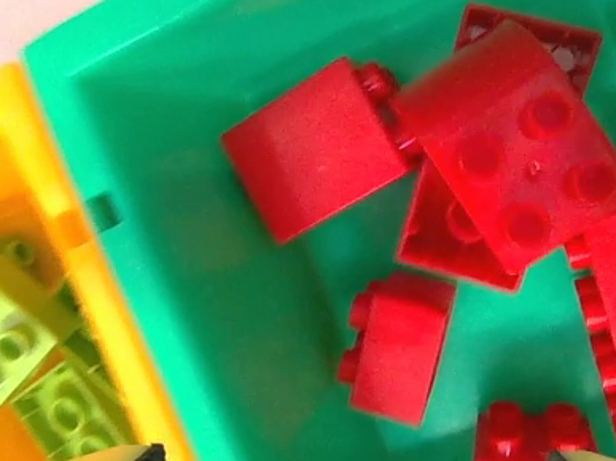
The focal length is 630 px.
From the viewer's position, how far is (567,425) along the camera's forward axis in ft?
0.526

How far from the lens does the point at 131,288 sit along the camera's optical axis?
0.125 meters

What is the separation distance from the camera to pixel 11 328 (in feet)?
0.585

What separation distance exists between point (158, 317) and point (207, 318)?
11mm

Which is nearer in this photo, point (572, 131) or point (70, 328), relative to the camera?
point (572, 131)

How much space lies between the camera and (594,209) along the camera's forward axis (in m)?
0.126

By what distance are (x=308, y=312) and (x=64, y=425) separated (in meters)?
0.106

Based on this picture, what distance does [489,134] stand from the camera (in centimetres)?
12.9

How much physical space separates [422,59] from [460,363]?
3.47 inches

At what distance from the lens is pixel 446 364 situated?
0.605 feet

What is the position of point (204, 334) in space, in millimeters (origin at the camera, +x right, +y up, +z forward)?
(-21, -21, 128)

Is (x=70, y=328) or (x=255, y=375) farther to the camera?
(x=70, y=328)

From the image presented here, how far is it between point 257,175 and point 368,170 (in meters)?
0.029

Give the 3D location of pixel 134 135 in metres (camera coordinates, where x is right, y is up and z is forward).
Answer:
(-0.035, 0.019, 0.132)

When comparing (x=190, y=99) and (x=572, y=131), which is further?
(x=190, y=99)

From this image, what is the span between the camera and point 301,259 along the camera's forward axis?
7.26 inches

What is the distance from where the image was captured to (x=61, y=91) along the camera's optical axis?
4.86 inches

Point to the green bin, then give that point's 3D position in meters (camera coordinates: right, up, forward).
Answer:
[239, 334], at (-0.015, -0.023, 0.139)
